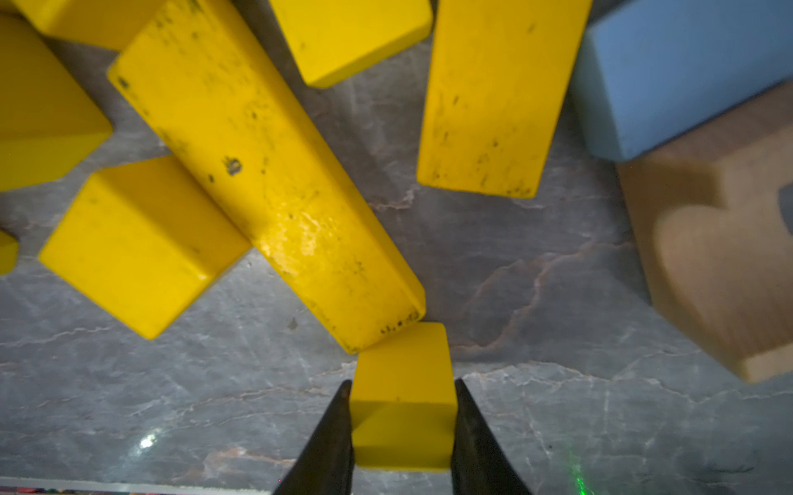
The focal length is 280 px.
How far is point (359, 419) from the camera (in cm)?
8.0
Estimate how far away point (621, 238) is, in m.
0.087
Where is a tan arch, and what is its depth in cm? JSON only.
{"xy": [721, 240], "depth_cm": 7.4}
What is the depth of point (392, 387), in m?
0.081
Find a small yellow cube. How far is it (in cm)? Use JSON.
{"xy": [401, 359], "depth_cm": 8.9}
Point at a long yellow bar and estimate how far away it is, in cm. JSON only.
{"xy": [265, 172], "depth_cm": 6.8}
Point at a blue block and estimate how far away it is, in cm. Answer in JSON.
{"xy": [686, 64], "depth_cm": 5.7}
